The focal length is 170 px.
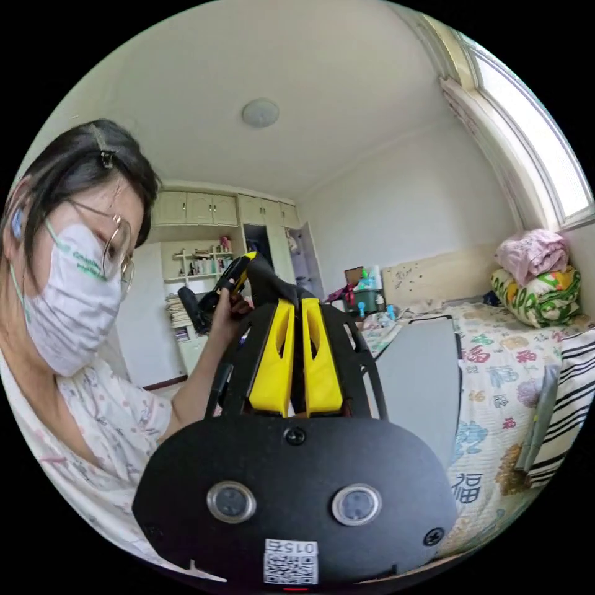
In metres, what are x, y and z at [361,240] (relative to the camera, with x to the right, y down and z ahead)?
(1.121, -1.152, 2.939)

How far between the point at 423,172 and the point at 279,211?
9.635 feet

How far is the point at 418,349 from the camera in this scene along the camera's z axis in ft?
3.167

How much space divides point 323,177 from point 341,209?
820 mm

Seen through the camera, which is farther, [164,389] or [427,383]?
[164,389]

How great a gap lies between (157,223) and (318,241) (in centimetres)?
309.4

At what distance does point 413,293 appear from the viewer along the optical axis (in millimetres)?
2229

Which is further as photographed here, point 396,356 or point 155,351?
point 155,351

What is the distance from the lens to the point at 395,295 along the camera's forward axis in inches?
96.00

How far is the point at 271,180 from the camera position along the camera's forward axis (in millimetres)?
2949

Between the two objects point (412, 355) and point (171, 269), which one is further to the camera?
point (171, 269)

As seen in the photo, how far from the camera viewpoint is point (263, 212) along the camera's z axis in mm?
3297

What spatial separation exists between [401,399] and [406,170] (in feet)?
10.742

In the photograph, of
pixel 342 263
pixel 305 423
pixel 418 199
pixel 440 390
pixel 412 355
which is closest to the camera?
pixel 305 423

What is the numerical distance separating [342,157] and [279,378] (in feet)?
12.267

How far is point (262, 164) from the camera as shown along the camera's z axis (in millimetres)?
2465

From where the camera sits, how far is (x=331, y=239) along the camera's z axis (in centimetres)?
337.4

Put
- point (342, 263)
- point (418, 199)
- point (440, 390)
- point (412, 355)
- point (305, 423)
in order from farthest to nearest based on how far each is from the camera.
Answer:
point (342, 263)
point (418, 199)
point (412, 355)
point (440, 390)
point (305, 423)

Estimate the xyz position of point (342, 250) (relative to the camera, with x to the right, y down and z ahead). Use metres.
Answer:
(0.838, -1.040, 3.239)

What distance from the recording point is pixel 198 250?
3007 millimetres

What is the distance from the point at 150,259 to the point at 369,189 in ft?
13.659

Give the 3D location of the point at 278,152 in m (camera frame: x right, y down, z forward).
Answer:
(-0.342, -2.503, 2.246)

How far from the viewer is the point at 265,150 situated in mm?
2166
